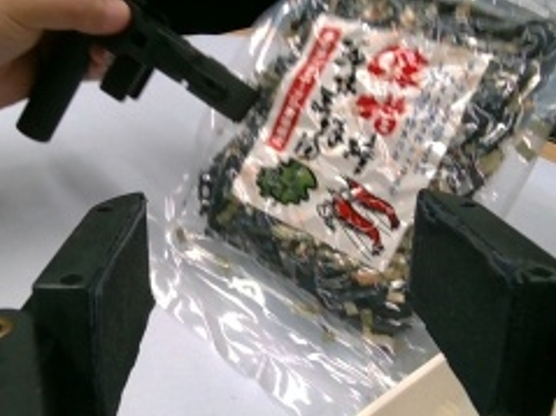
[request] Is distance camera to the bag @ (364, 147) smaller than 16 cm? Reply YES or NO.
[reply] NO
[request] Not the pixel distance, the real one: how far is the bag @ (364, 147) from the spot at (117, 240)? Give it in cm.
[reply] 21.7 cm
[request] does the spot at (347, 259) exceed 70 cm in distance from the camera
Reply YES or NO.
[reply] NO
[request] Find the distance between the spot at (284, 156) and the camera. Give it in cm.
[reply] 29.5 cm
